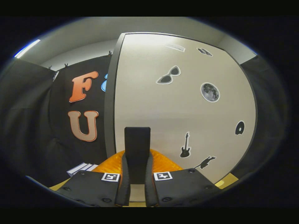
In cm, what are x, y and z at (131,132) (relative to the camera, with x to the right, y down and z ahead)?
(-2.0, 2.7, 11.2)

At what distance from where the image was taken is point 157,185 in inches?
2.16

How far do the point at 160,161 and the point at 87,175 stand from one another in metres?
0.08

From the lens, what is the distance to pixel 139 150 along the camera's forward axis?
0.368ft

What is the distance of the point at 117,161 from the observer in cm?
9.6

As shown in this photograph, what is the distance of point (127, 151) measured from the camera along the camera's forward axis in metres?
0.11

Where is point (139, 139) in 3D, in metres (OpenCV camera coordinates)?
(-0.011, 0.036, 0.113)

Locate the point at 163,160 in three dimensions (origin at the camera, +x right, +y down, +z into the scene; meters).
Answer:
(0.017, 0.063, 0.103)

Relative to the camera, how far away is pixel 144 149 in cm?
11.3

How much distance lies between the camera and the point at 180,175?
66 mm

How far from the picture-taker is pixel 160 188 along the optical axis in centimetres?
5.1

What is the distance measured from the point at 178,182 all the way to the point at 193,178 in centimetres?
1.4

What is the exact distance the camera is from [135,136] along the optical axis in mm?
113

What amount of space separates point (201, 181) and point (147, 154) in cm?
7.4

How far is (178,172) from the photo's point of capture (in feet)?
0.23
